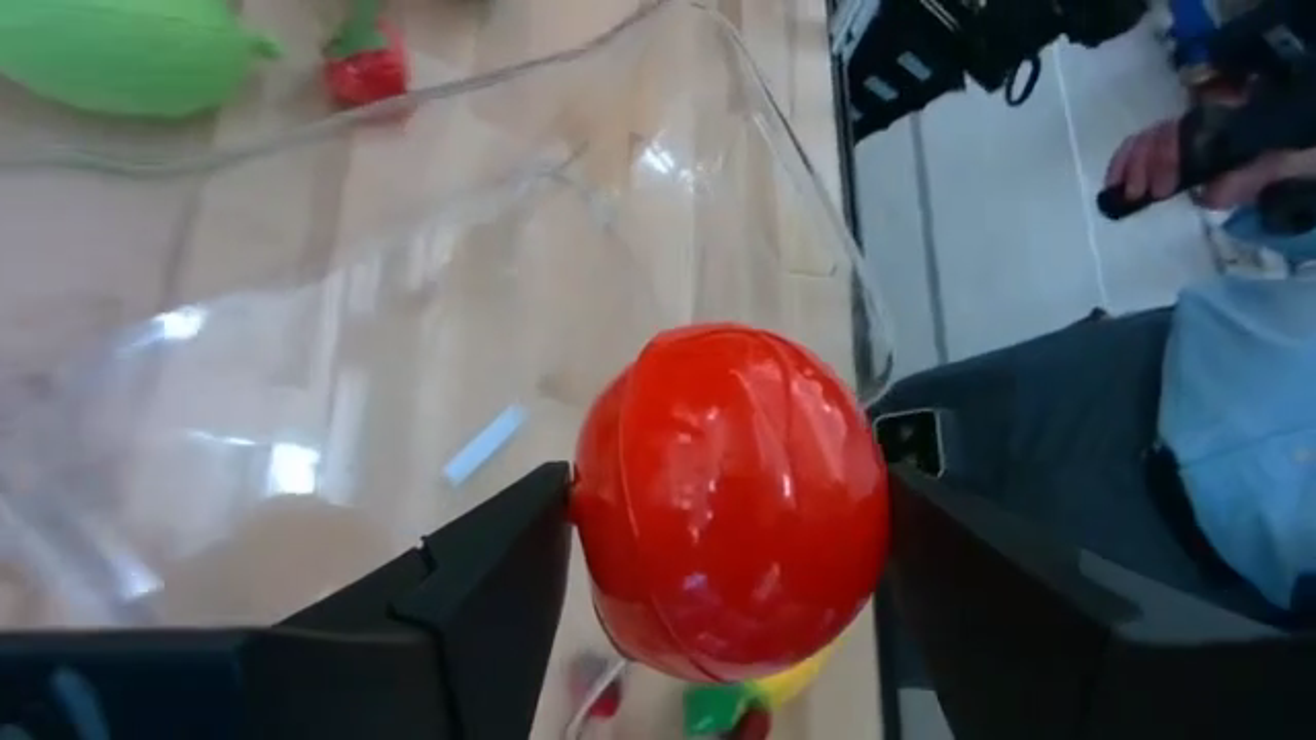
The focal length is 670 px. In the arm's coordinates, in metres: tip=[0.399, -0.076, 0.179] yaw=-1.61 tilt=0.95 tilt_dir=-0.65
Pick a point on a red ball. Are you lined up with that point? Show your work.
Red ball: at (730, 498)
Going straight down, the gripper lands at: (724, 493)
Error right in the picture ≈ -0.017 m
Error up in the picture ≈ -0.007 m
Picture right, in the arm's axes = (cos(yaw), sin(yaw)) = (cos(-1.61), sin(-1.61)) = (-0.039, -0.999)
Picture up, in the arm's axes = (-sin(yaw), cos(yaw)) = (0.999, -0.039)
Move = error right × picture right + error up × picture up = -0.017 × (-0.039, -0.999) + (-0.007) × (0.999, -0.039) = (-0.006, 0.017) m
Goal = tip + move = (0.399, -0.076) + (-0.006, 0.017) = (0.393, -0.059) m
Length of the move = √((-0.006)² + 0.017²) = 0.018 m
Lined up (within 0.02 m)? 0.018 < 0.02, so yes
